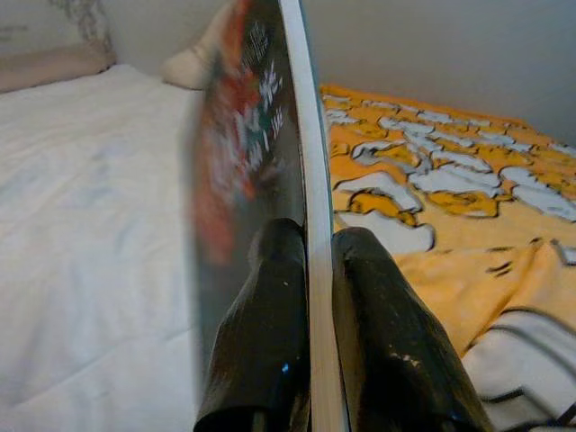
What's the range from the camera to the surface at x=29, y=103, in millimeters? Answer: About 829 millimeters
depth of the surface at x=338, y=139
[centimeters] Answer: About 84 centimeters
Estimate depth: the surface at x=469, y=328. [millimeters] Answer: About 324 millimeters
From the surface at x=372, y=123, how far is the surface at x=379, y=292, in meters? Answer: About 1.01 meters
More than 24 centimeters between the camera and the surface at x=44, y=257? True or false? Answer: True
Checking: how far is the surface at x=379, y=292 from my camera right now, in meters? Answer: About 0.07 meters
